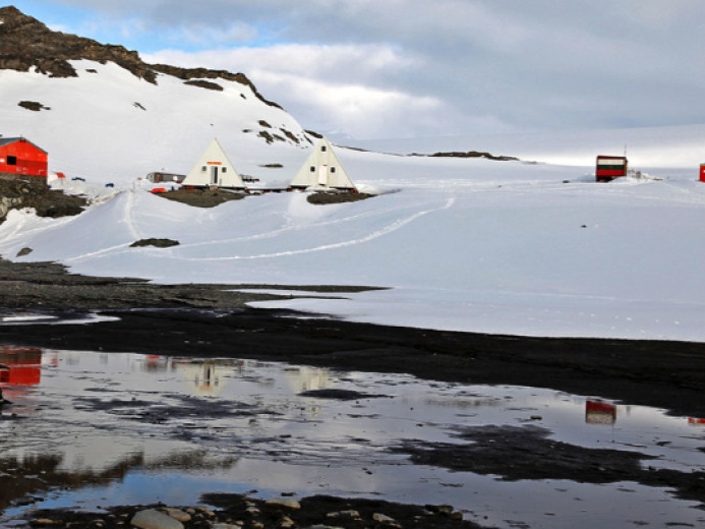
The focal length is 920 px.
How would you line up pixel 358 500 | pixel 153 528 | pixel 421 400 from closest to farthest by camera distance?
pixel 153 528 < pixel 358 500 < pixel 421 400

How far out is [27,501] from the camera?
8.62 m

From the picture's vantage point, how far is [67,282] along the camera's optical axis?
42480mm

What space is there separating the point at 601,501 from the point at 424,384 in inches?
316

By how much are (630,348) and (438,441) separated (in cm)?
1326

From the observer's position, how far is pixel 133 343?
22061 mm

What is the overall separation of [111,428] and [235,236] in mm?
48719

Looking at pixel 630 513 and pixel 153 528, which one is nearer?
pixel 153 528

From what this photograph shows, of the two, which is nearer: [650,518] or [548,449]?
[650,518]

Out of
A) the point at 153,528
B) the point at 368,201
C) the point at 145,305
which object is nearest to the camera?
the point at 153,528

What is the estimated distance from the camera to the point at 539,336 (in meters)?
26.4

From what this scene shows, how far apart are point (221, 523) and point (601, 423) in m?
7.93

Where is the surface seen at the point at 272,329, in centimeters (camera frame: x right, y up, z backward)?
(-229, -184, -2616)

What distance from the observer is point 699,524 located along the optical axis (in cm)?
899

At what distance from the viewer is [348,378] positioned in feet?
58.9

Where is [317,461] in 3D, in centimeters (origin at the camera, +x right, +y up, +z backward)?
(-41, -234, -1092)

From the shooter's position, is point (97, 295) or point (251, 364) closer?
point (251, 364)

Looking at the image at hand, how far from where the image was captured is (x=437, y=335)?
85.8 feet

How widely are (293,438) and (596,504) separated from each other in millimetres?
4109

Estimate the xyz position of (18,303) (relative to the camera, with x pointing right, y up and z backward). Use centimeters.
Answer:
(-1130, -133, -3091)

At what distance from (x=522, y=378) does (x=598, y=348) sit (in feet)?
19.6

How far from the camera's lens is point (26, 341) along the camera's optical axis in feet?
69.9

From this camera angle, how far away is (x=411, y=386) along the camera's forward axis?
57.1 ft
